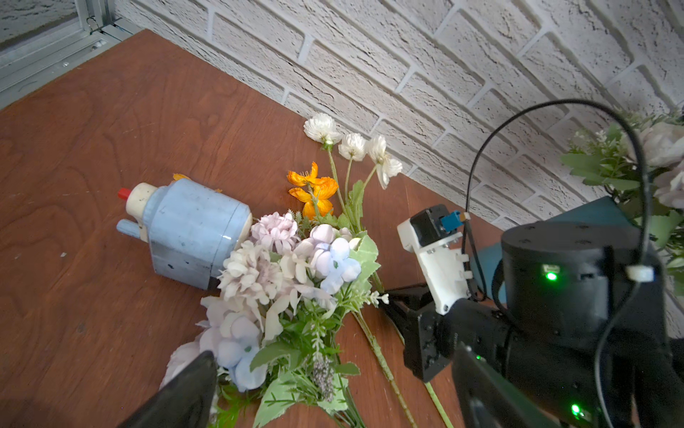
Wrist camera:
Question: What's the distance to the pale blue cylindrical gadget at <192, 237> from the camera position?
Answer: 17.4 centimetres

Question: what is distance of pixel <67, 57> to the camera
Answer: 32.6 centimetres

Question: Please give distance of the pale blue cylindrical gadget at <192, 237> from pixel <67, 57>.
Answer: 37.4 centimetres

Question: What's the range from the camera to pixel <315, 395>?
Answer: 19.9 centimetres

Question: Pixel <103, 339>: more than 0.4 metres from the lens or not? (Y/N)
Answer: N

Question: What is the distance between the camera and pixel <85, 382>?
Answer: 16.7 centimetres

